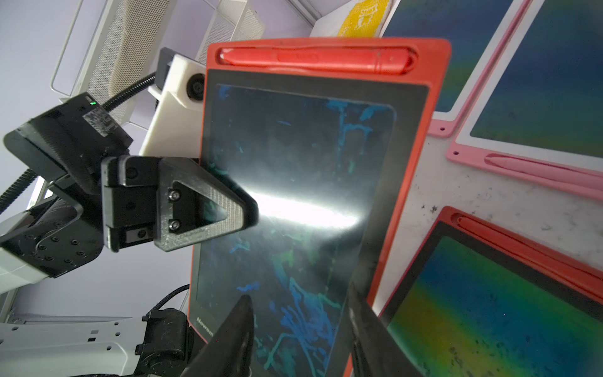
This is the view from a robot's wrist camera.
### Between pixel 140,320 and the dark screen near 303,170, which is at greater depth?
pixel 140,320

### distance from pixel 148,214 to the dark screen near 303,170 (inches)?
approximately 5.5in

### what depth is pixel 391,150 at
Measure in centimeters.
approximately 8.9cm

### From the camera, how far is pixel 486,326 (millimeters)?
approximately 157mm

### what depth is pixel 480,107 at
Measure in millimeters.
approximately 204mm

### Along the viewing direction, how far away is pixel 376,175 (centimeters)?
approximately 9.3cm

